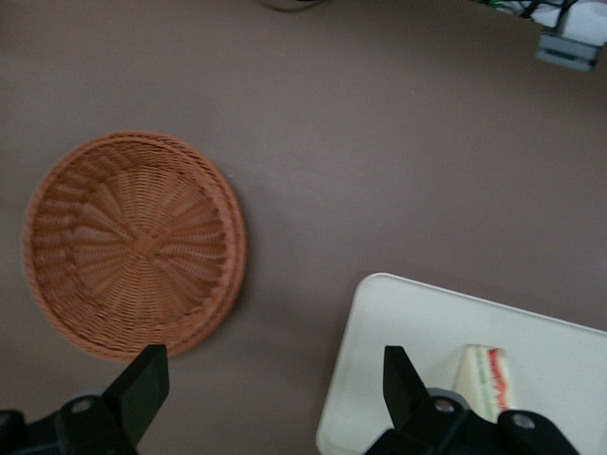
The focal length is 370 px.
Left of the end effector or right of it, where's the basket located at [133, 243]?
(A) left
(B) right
A

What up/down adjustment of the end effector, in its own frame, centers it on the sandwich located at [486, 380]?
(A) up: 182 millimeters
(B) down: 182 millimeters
B

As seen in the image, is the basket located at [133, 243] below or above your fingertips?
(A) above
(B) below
A

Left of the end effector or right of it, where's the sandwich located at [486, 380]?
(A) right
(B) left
A

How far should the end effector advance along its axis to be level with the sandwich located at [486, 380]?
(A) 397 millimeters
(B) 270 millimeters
B

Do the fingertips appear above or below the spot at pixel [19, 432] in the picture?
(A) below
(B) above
B

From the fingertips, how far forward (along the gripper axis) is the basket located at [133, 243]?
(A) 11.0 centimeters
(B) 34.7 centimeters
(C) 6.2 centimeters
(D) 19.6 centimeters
B

